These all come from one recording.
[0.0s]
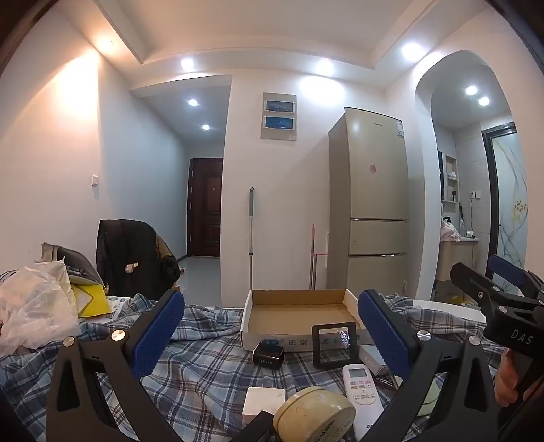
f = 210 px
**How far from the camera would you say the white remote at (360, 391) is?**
Somewhere near 18 centimetres.

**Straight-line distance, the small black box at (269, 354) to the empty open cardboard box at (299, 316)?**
Best guess: 18 centimetres.

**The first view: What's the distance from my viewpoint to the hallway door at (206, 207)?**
It's 429 centimetres away.

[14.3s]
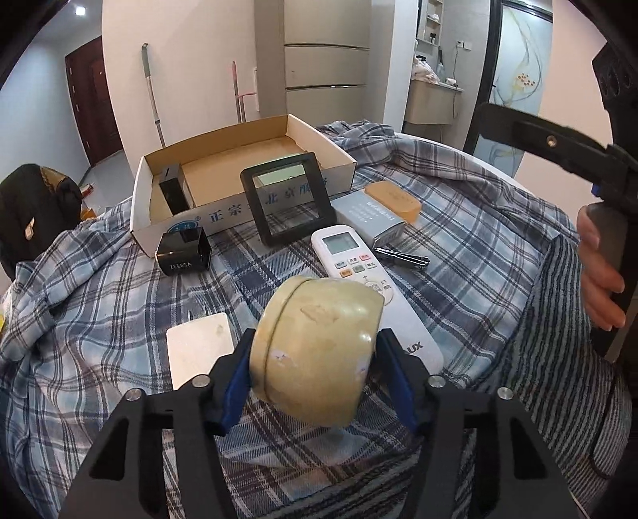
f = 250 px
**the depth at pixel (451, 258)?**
21 centimetres or so.

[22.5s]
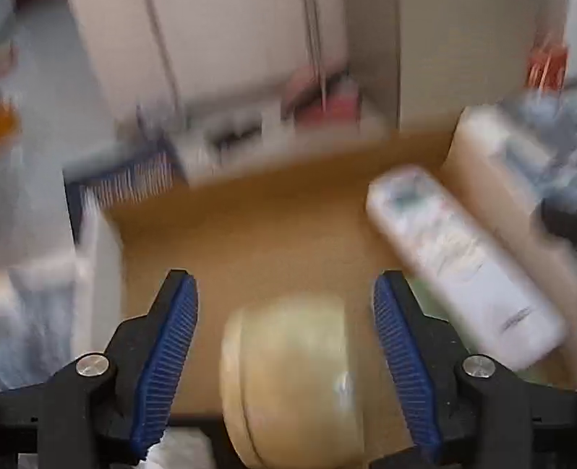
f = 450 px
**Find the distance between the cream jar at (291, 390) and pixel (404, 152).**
Around 18 centimetres.

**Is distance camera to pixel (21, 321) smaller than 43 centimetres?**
Yes.

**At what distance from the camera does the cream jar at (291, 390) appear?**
15 centimetres.

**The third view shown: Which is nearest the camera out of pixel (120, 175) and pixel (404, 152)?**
Pixel (404, 152) is in front.

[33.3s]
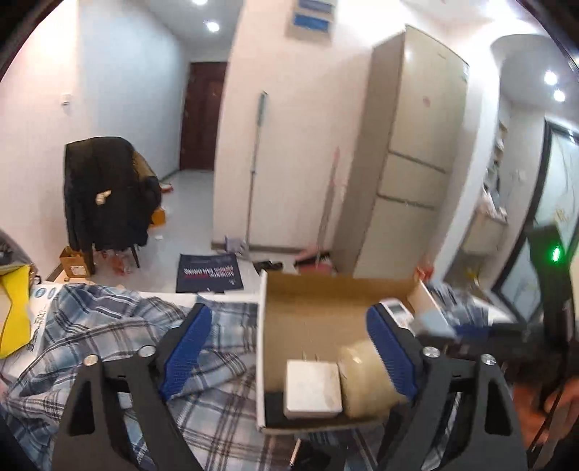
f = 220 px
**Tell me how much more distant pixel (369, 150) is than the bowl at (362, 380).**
107 centimetres, approximately.

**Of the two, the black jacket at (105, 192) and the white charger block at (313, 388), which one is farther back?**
Probably the black jacket.

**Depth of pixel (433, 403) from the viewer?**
Maybe 4 centimetres.

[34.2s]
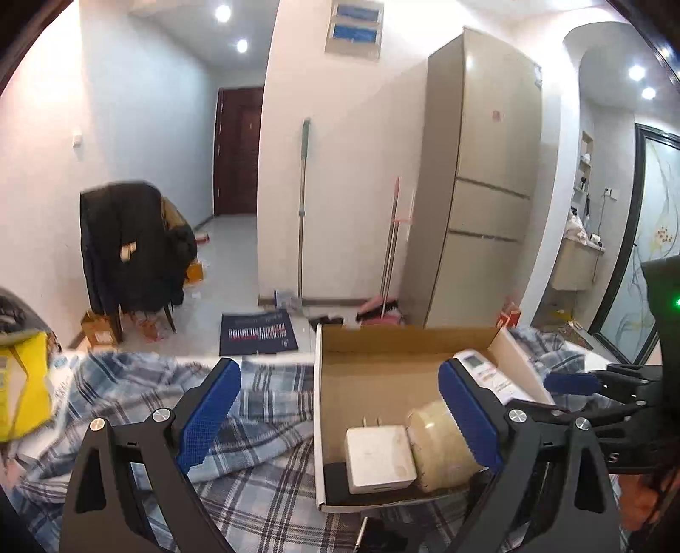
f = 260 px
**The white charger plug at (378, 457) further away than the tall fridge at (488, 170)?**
No.

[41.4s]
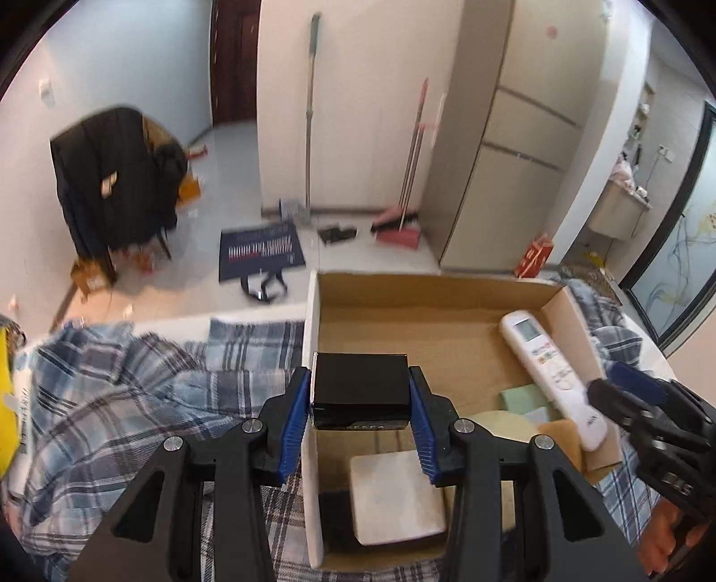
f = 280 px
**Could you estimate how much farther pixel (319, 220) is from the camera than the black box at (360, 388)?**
Depth difference is 145 centimetres.

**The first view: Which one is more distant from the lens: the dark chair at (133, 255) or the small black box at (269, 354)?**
The dark chair lies farther out.

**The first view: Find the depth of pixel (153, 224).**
277 centimetres, roughly.

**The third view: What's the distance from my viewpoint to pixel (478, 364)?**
Estimated at 8 centimetres.

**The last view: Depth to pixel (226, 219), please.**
Roughly 150 centimetres.

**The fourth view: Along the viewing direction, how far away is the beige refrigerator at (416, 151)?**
99 centimetres.

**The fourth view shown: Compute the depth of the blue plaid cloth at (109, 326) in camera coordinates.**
Looks like 16 centimetres.

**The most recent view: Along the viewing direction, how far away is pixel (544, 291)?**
I'd estimate 22 centimetres.

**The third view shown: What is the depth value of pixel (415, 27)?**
It's roughly 110 centimetres from the lens.

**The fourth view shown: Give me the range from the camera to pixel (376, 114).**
I'd estimate 109 centimetres.

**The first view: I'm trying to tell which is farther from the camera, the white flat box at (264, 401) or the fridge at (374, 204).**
The fridge, I'd say.

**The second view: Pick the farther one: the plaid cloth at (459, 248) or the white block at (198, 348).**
My answer is the plaid cloth.

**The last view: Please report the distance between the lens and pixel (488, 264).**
139 centimetres, roughly.

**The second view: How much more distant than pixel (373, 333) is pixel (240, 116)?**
My estimate is 106 centimetres.

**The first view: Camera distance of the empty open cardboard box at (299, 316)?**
I'd say 43 centimetres.

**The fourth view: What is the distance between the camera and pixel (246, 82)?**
The depth is 114 centimetres.

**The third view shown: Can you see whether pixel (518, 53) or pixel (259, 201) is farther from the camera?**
It would be pixel (518, 53).

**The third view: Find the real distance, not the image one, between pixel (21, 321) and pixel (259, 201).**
18 centimetres or so.

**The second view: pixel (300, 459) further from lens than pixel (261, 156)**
No.

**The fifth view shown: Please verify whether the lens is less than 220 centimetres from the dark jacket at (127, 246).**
Yes.

